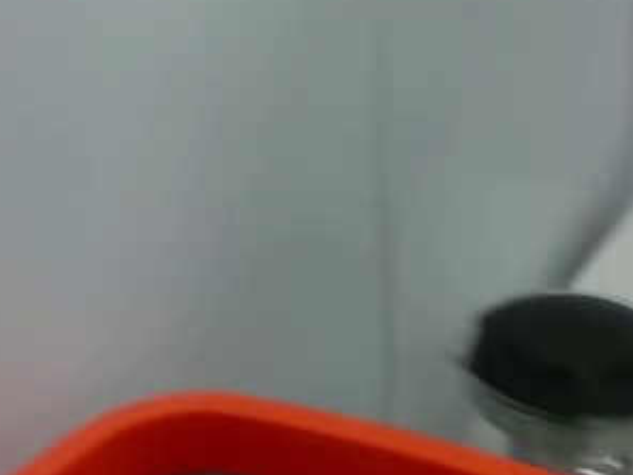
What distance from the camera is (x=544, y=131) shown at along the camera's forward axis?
0.68 meters

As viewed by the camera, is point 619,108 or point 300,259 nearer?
point 300,259

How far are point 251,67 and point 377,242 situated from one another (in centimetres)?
13.1

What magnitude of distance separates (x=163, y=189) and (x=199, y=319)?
55mm

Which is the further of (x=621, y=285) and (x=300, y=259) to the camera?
(x=621, y=285)

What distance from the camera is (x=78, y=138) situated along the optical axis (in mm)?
356

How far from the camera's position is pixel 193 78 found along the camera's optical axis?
39.7 centimetres

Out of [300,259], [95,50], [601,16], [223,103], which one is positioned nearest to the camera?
[95,50]

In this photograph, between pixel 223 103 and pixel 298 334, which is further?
pixel 298 334

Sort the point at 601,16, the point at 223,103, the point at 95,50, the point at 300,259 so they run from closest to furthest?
the point at 95,50 → the point at 223,103 → the point at 300,259 → the point at 601,16

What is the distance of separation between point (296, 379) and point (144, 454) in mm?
146

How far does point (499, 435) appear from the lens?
58.4 cm

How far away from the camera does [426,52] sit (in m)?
0.54

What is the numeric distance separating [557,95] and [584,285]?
0.12m

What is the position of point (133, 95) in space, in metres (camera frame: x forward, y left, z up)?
(0.372, 0.053, 0.041)

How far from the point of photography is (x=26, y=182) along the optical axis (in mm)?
342

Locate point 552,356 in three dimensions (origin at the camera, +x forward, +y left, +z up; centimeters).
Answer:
(50.4, -8.8, -4.5)

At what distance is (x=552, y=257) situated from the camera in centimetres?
73.6

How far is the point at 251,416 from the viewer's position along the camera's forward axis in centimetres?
35.4

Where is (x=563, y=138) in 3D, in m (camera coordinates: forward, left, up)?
(0.713, -0.131, 0.053)

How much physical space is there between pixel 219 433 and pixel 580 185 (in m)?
0.44

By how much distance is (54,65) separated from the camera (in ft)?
1.12

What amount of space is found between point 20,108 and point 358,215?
0.20 meters
